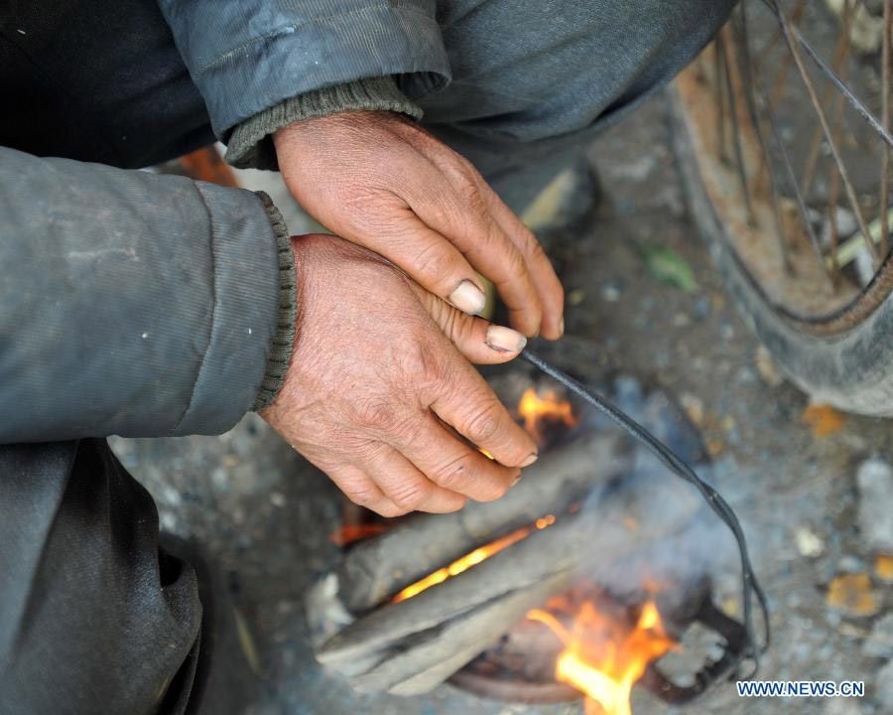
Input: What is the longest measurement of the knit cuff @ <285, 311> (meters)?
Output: 0.100 meters
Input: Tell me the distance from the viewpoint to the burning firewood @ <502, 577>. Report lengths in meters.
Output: 0.698 meters
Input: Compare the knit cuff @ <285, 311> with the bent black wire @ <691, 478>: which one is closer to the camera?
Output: The knit cuff
